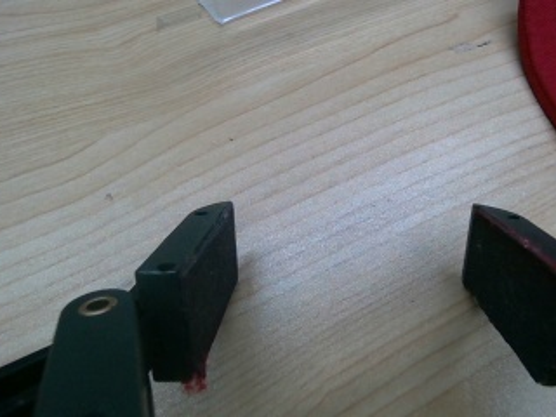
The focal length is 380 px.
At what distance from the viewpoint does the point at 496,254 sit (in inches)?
3.50

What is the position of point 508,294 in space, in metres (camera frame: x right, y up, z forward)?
(0.054, -0.020, 0.083)

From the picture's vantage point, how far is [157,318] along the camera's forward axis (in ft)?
0.220

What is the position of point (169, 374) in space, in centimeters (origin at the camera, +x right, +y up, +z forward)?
(-2.0, -3.1, 7.1)

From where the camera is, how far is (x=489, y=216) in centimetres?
9.5

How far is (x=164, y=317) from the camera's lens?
0.067m

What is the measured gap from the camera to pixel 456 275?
14.6 centimetres

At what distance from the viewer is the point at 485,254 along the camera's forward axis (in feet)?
0.319

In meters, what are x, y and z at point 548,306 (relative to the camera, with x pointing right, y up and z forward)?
(0.054, -0.020, 0.070)

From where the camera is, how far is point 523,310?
0.256 feet

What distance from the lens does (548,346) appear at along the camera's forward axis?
7.0cm

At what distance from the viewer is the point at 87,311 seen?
0.064 metres
